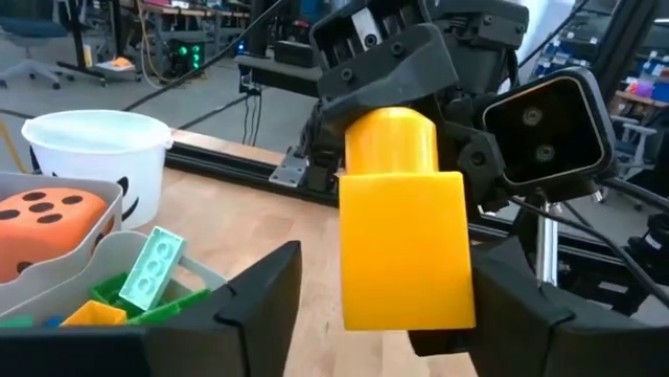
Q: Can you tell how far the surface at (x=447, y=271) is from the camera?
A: 8.6 cm
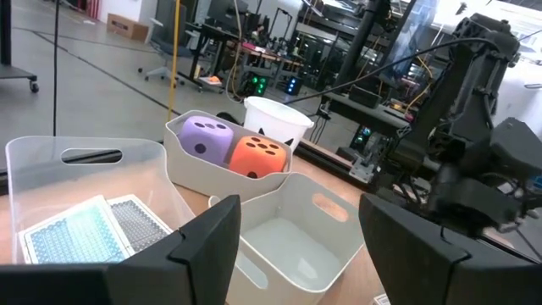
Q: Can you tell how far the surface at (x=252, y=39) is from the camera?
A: 458.9 cm
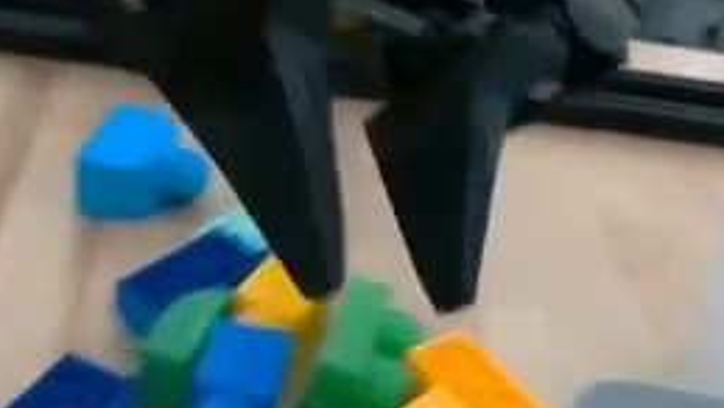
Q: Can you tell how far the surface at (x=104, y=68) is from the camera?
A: 58.8 cm
